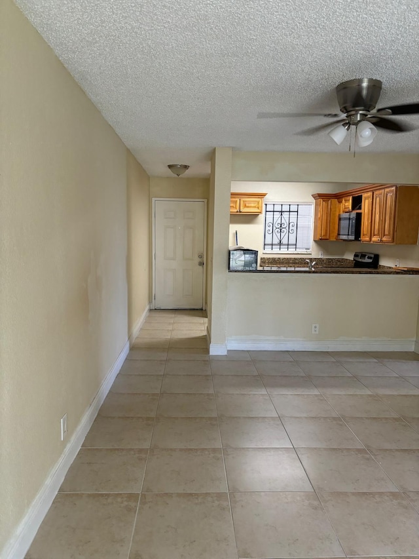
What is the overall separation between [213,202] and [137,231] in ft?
4.69

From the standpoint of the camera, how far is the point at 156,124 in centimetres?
316

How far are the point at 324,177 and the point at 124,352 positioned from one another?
10.1 ft

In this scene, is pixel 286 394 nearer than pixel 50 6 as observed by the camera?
No

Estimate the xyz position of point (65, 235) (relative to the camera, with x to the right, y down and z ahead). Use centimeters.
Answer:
(-85, -26, 215)

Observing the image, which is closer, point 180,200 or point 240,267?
point 240,267

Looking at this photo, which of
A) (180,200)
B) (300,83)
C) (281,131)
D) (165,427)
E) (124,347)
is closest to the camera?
(300,83)

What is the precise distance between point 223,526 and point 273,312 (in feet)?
9.67

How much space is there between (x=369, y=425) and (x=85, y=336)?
7.36 ft

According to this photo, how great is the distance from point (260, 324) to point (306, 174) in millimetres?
1871

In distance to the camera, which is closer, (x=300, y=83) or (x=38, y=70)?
(x=38, y=70)

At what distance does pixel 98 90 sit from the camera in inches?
96.0

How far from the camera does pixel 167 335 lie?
16.9 feet

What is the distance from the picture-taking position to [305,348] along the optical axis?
15.1 ft

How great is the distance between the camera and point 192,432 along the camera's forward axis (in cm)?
264

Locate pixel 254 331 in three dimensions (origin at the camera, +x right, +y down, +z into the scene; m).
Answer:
(0.56, 0.65, 4.56)

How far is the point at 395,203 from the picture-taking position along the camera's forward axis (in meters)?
4.82

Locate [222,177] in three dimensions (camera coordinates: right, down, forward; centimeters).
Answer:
(15, -113, 408)

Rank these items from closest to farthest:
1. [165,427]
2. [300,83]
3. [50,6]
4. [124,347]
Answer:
[50,6] → [300,83] → [165,427] → [124,347]

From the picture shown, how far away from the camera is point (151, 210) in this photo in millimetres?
6395

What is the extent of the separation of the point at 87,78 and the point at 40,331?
1569 mm

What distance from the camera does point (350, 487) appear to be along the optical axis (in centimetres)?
210

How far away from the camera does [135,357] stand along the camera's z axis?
13.8 feet
